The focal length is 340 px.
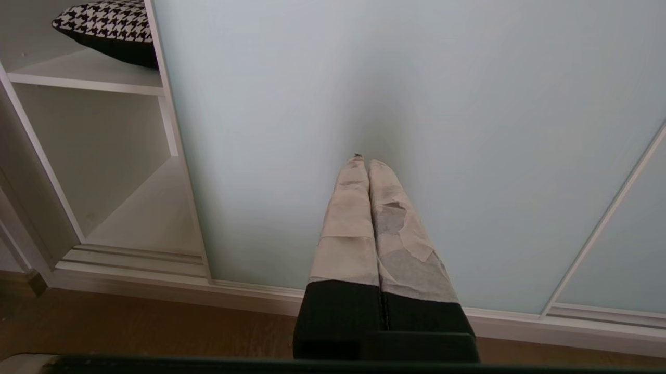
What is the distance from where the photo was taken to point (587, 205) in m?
0.642

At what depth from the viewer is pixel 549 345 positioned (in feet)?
2.888

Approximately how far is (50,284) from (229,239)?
21.76 inches

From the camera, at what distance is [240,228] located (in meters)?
0.742

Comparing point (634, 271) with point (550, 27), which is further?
point (634, 271)

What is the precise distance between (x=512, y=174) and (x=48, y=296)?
1.152m

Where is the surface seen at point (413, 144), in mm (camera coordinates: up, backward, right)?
(77, -598, 140)

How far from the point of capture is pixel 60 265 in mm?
869

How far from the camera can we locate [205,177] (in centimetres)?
67.3

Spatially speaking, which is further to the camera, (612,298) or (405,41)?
(612,298)

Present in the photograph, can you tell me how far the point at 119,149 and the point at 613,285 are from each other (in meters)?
1.353

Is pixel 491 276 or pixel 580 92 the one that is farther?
pixel 491 276

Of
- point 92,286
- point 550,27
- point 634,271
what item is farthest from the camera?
point 92,286

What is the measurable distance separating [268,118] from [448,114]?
0.308 m

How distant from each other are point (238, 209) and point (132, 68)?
0.388 metres

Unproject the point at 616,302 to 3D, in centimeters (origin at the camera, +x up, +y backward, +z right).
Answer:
(-27.6, -80.4, 67.8)

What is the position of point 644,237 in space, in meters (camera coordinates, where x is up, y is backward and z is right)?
(-0.101, -0.679, 0.631)

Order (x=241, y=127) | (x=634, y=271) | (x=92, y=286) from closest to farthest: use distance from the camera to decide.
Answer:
1. (x=241, y=127)
2. (x=634, y=271)
3. (x=92, y=286)

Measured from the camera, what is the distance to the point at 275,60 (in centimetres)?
53.4

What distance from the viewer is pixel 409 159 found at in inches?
24.20

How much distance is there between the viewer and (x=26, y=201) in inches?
30.21

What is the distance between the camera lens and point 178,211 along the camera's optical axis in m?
1.036

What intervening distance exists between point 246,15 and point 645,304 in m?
1.077
